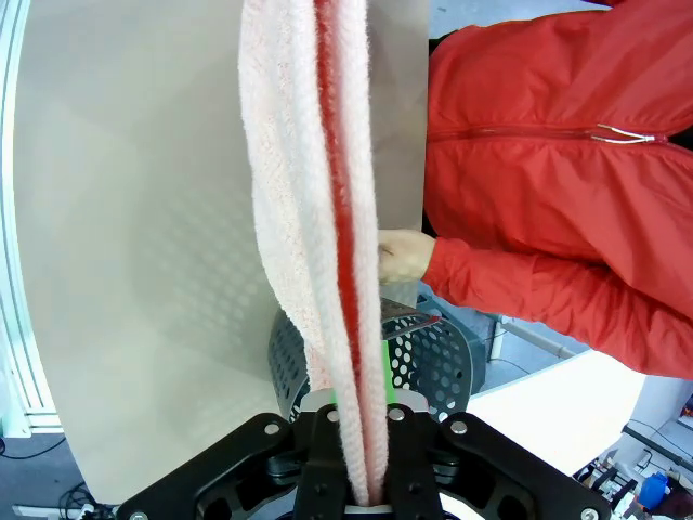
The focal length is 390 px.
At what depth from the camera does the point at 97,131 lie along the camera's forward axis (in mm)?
397

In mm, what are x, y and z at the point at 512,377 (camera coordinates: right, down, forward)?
(955, 637, 2088)

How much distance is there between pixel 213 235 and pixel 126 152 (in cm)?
16.0

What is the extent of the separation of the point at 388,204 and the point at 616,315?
0.364m

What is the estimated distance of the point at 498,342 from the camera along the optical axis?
80.00 inches

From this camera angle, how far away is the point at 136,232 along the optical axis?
1.473 ft

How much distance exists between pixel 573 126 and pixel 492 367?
1.888 m

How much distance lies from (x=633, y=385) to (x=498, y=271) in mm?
1313

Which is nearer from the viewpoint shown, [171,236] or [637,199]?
[637,199]

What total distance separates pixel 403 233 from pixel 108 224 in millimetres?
381

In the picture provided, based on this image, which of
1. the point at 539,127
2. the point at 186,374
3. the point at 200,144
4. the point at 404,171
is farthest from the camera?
the point at 404,171

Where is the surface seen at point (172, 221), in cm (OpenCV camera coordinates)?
(-22.4, -5.9, 46.6)

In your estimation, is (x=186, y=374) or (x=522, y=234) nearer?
(x=522, y=234)

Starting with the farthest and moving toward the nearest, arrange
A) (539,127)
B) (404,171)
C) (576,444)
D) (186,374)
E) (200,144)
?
(576,444)
(404,171)
(186,374)
(200,144)
(539,127)

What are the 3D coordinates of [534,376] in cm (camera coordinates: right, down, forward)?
(46.2, 26.9, 87.6)

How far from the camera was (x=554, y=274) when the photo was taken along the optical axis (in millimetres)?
455

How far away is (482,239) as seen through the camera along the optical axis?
56.1cm

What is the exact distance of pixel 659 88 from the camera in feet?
0.864

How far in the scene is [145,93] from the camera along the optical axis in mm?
411

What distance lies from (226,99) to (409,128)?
27.6 centimetres

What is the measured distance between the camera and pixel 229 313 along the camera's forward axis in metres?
0.525

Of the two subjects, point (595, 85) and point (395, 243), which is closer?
point (595, 85)

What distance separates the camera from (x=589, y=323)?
1.412 feet
